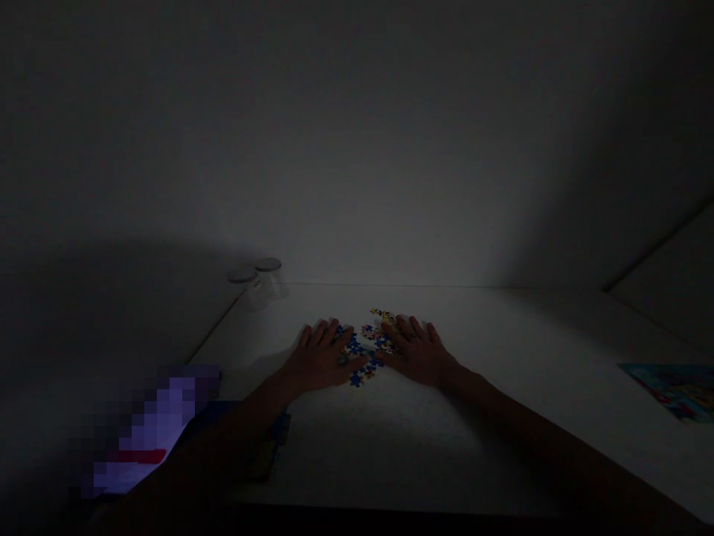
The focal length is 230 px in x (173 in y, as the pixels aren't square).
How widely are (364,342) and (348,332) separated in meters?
0.039

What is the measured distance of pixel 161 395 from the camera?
1.028ft

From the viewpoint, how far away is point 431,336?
17.56 inches

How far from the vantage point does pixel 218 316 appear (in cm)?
47.2

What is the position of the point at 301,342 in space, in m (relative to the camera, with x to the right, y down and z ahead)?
(-0.101, 0.181, 0.423)

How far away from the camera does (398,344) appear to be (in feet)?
1.408

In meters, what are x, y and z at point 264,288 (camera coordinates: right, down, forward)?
(-0.209, 0.062, 0.520)

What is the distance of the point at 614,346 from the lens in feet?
1.506

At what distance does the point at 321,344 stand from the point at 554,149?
2.323 feet

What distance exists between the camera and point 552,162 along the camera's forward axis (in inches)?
19.96

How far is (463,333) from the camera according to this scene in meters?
0.525

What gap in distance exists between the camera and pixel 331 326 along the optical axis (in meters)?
0.457

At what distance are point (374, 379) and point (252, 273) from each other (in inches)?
13.22

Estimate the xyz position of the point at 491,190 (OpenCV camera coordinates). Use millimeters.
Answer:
(300, -228, 524)

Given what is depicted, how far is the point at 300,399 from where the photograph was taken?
34.0cm
